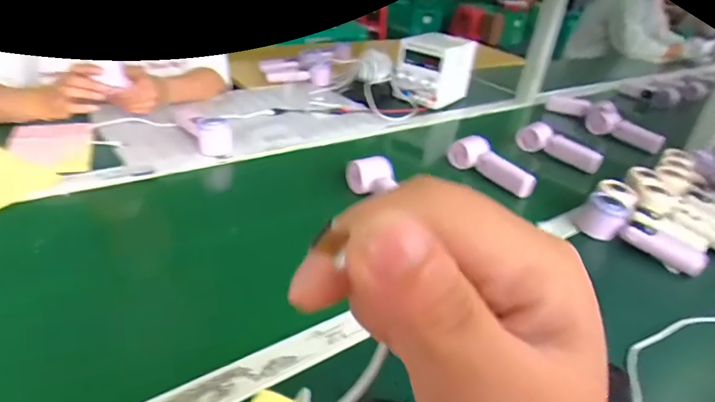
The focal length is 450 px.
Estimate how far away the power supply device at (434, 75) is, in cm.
118.9
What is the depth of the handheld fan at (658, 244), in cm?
68.5
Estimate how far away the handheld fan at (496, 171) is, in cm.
83.4
